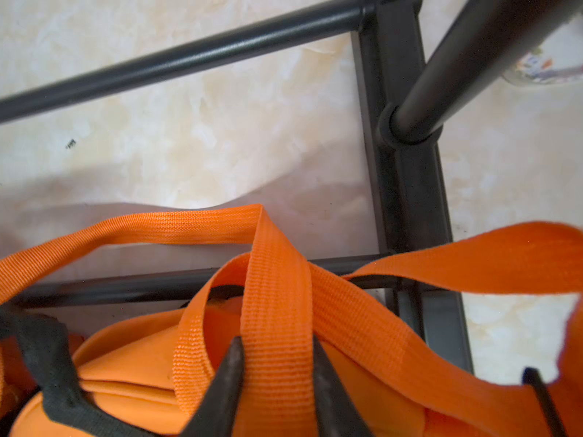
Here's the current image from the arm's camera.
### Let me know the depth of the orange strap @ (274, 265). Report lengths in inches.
4.1 inches from the camera.

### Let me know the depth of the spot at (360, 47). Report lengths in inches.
6.8 inches from the camera.

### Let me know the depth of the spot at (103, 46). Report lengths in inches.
8.7 inches from the camera.

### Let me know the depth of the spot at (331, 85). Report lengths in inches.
7.6 inches from the camera.

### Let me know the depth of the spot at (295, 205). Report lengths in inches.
7.7 inches from the camera.

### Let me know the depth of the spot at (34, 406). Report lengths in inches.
5.2 inches from the camera.

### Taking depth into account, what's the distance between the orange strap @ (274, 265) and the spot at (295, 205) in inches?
Close to 3.7 inches.

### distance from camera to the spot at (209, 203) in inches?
Estimated at 8.0 inches.

